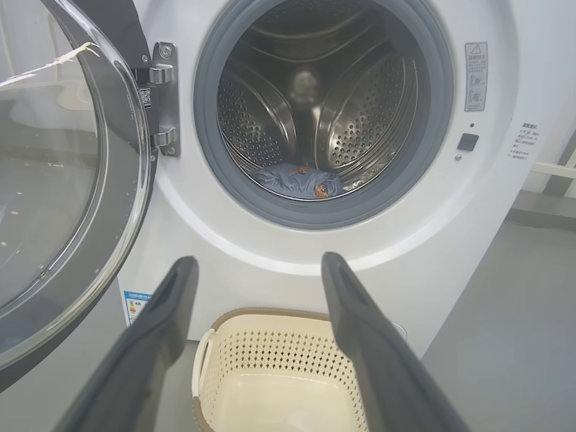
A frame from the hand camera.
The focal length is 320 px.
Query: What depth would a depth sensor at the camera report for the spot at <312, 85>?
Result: 27.9 in
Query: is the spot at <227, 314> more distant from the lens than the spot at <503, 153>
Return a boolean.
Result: True
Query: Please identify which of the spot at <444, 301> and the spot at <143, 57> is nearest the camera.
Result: The spot at <143, 57>
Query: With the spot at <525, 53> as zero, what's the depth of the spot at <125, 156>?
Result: -3.9 in
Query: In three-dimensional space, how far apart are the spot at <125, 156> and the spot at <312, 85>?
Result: 21.1 in
